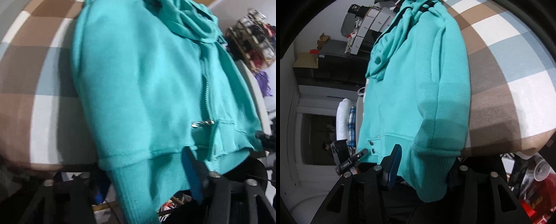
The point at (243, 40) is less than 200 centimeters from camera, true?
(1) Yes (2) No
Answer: (1) Yes
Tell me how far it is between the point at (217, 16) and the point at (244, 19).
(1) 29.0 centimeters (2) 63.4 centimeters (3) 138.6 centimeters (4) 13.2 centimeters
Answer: (2) 63.4 centimeters
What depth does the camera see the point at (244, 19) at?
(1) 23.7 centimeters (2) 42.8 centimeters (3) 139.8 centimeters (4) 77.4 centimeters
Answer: (4) 77.4 centimeters
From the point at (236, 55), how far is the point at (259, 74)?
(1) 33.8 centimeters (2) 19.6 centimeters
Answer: (1) 33.8 centimeters
